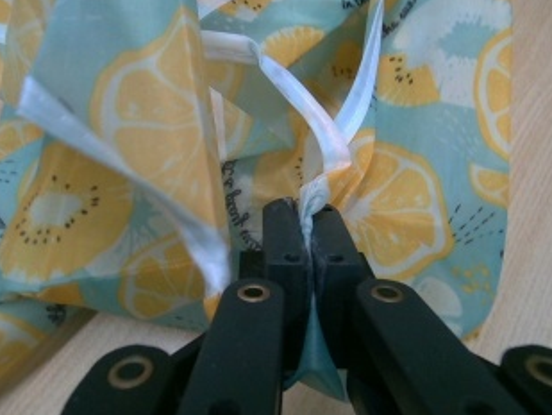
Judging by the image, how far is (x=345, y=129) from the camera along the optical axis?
12.0 cm

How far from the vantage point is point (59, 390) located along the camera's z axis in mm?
121

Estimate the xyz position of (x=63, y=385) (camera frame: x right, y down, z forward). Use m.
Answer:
(-0.069, 0.058, 0.122)

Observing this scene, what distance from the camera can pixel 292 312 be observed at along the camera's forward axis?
8.1 cm

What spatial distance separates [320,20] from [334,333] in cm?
11.5

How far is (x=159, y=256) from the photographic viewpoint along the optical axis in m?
0.11

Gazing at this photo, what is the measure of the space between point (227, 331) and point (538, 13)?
223mm

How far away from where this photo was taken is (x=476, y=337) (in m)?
0.11

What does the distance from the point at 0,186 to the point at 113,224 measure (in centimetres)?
5.8

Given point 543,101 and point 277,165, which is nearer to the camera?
point 277,165

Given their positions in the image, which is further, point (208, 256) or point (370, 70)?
point (370, 70)

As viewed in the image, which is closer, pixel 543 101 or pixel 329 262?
pixel 329 262

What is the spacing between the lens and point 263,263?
3.47 inches

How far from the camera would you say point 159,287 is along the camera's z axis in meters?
0.10

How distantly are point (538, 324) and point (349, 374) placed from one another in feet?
0.29

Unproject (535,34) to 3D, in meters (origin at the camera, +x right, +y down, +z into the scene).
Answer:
(0.123, -0.082, 0.190)

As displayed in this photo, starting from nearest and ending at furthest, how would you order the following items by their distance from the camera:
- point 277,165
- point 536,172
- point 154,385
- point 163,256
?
point 154,385 < point 163,256 < point 277,165 < point 536,172

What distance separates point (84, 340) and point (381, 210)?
10.7 cm

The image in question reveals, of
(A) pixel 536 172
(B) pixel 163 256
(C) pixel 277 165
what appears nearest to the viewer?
(B) pixel 163 256

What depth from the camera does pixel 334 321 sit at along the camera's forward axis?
81 millimetres

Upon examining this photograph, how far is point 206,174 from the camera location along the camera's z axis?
0.08 m

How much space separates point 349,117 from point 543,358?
0.08m

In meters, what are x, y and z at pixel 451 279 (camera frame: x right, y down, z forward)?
(0.051, 0.021, 0.116)
